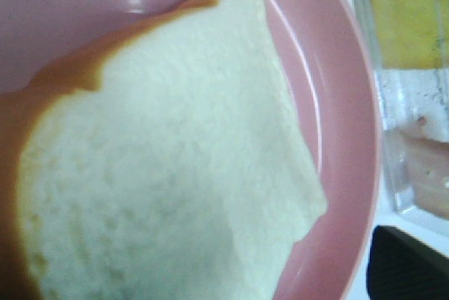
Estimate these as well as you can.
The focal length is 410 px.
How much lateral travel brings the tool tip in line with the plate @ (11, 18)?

left by 6.2 centimetres

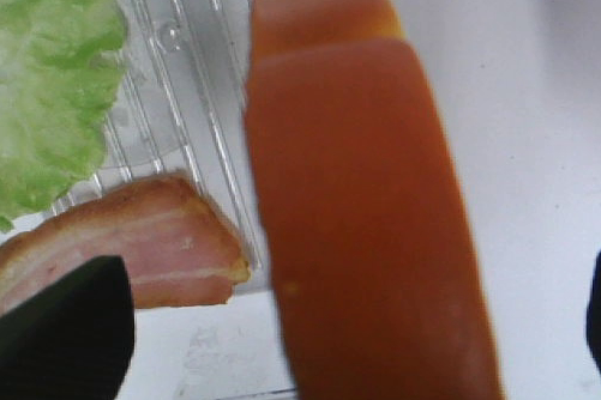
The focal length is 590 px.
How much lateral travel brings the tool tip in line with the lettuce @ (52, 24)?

left by 8.7 centimetres

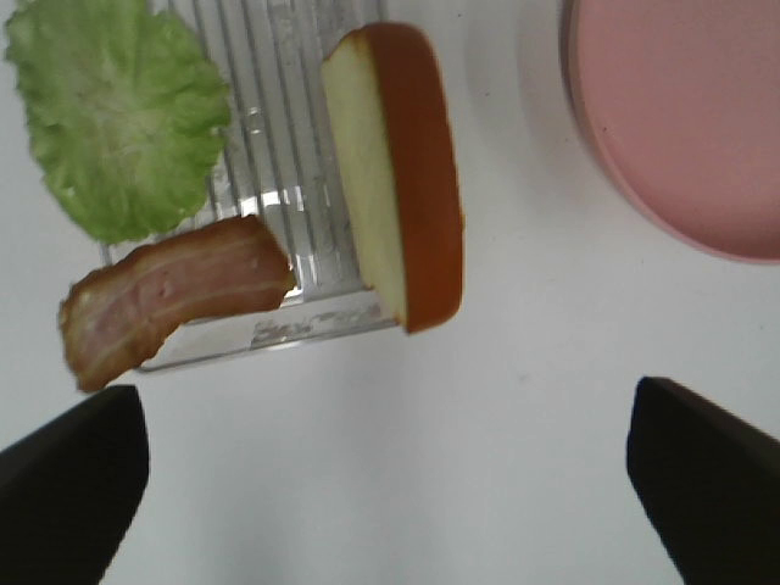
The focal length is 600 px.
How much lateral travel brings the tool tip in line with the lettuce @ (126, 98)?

left by 11.4 centimetres

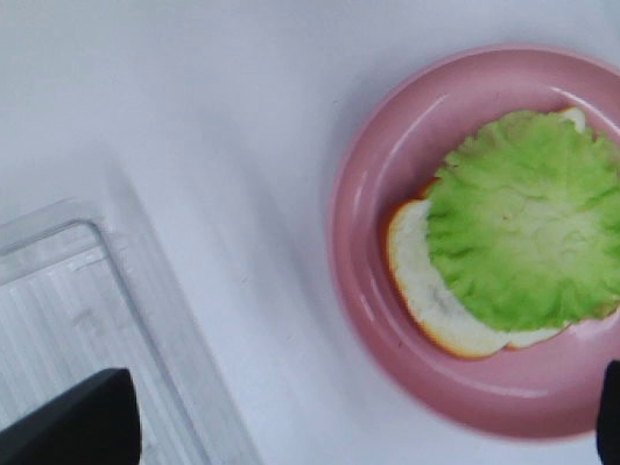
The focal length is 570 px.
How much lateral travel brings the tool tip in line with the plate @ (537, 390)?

right by 9.6 centimetres

